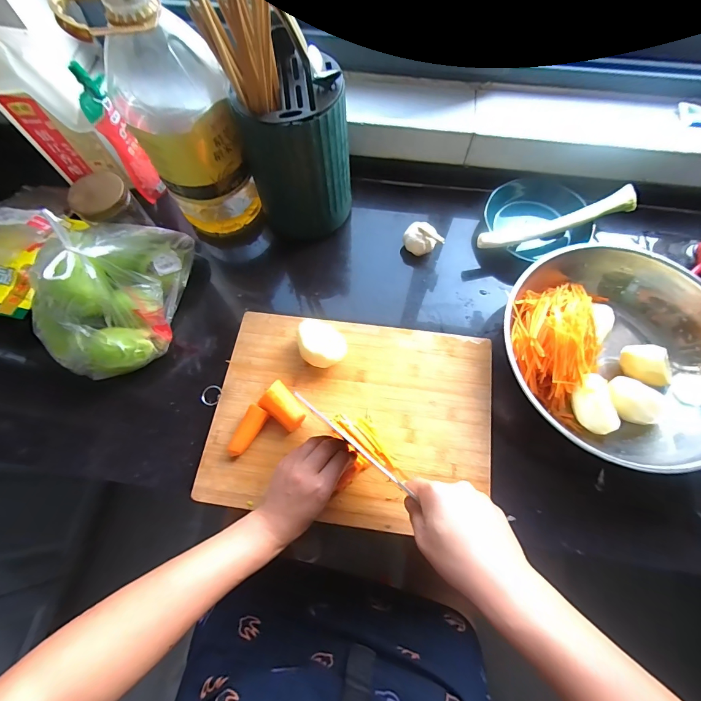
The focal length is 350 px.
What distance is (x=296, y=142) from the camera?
1.451 feet

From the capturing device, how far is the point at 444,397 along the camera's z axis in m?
0.485

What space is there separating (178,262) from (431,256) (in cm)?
41.1

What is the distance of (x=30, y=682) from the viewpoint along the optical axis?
241 millimetres

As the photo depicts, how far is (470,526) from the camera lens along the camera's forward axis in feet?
0.963

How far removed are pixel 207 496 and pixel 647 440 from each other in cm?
57.8

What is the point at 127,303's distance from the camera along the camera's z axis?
46.9cm

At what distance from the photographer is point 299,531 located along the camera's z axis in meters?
0.381

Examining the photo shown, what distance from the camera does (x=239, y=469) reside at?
0.447 metres

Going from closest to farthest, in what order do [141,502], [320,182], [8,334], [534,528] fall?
[534,528], [320,182], [8,334], [141,502]

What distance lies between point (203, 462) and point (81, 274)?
28.1 cm

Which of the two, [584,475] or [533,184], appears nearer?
[584,475]

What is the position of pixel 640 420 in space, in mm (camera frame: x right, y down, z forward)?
(386, 93, 465)

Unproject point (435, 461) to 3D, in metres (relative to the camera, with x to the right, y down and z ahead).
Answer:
(0.111, 0.145, 0.455)

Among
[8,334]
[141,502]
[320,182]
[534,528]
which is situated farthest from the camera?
[141,502]

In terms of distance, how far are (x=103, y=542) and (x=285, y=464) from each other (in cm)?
98.9

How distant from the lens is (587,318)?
0.479 meters

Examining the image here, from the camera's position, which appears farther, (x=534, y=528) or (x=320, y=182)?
(x=320, y=182)

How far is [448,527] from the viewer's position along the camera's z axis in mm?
289

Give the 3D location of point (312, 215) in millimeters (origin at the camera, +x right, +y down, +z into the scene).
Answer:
(-61, -214, 554)

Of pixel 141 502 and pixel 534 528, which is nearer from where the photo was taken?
pixel 534 528

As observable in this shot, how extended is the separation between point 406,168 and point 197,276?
0.435m

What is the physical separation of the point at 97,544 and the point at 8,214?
899 mm
